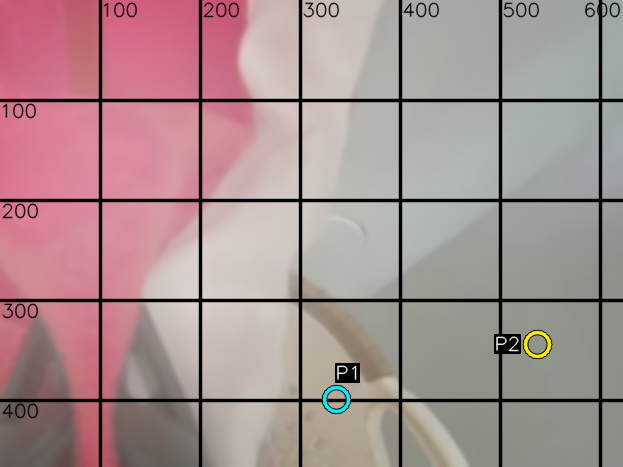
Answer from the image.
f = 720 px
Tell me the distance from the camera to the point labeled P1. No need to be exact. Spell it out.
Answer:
Thirty-one centimetres
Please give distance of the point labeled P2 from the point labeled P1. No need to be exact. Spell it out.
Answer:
Thirty-one centimetres
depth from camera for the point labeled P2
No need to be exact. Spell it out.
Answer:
Fifty-eight centimetres
